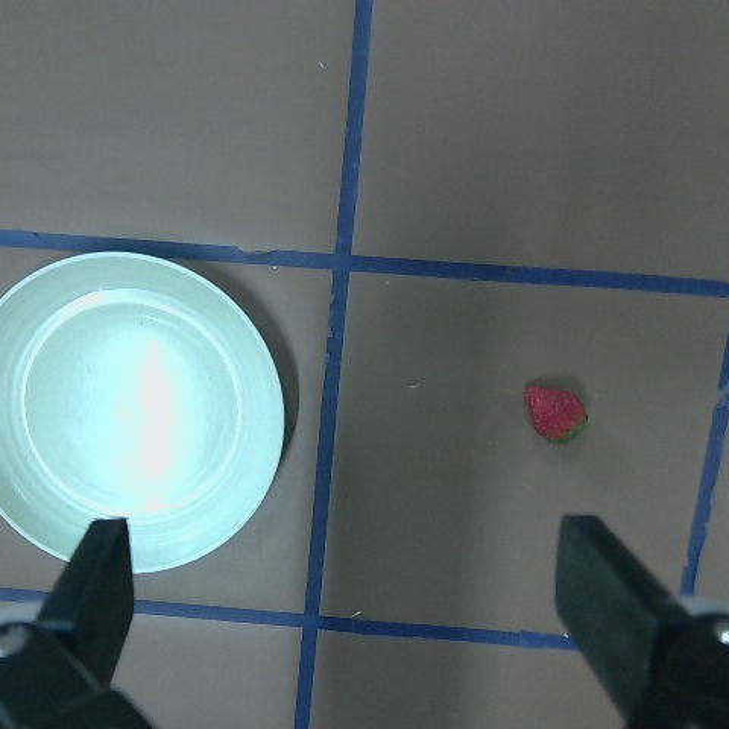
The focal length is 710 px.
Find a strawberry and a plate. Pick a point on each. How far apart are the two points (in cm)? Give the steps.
Strawberry: pixel (558, 413), depth: about 41.0 cm
Plate: pixel (122, 395), depth: about 44.1 cm
Gap in the image plane: about 25.9 cm
Depth gap = 44.1 - 41.0 = 3.1 cm
Distance = sqrt(gap in the image plane^2 + depth gap^2) = sqrt(25.9^2 + 3.1^2) = 26.1 cm
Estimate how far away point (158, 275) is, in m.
0.416
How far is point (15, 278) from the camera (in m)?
0.437
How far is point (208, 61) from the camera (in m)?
0.410
